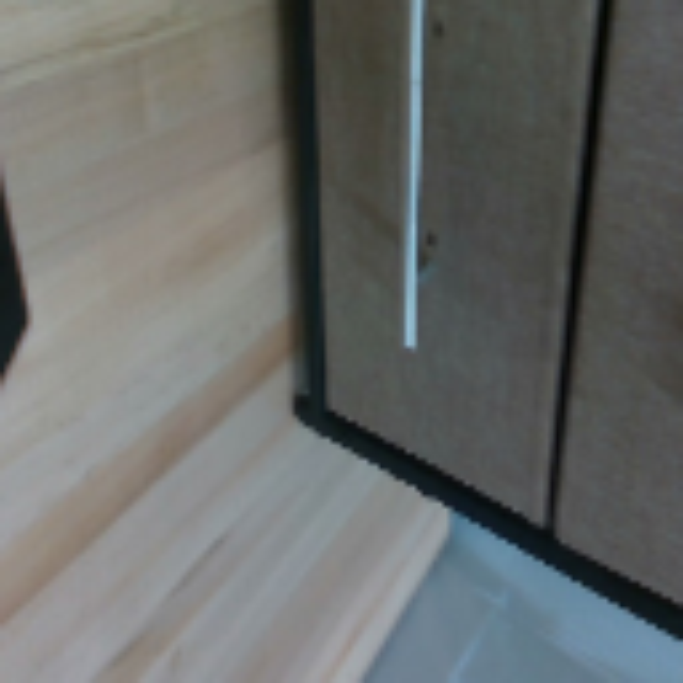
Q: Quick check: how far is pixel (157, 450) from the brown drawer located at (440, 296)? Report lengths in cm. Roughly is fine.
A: About 22cm
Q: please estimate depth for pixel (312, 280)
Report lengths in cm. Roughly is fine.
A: About 54cm
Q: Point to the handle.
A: (413, 173)
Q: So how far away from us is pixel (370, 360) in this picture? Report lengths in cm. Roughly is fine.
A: About 53cm
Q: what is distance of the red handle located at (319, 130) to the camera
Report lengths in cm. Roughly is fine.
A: I can't find the red handle in this picture.
